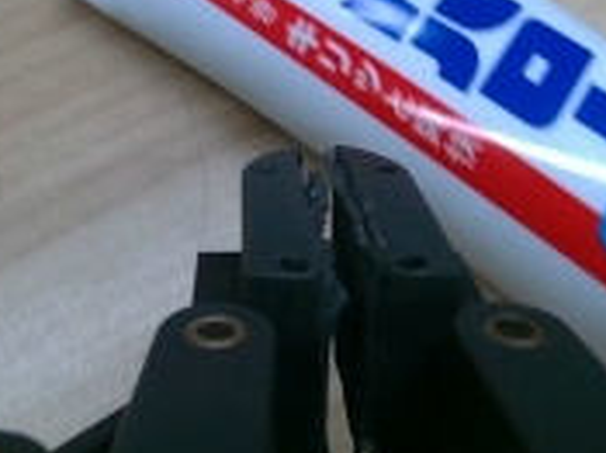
camera to the spot at (237, 77) distance pls
In centimeters, please.
12.9
So how far away from us is the spot at (538, 330) in this picture? In centimeters, please.
7.4
Am I right that the spot at (458, 285) is closer to the camera than the spot at (600, 57), or not? Yes or no?
yes
Give me the depth of the spot at (185, 216). In centimeters, please.
13.4
Are the camera and the spot at (555, 46) separated by more than 5.6 centimeters? Yes or no?
yes
Check: the spot at (476, 371) nearer than 20 centimeters to camera? Yes or no?
yes
Can you measure the spot at (237, 77) to the spot at (458, 285)? In centimeters, please.
6.6
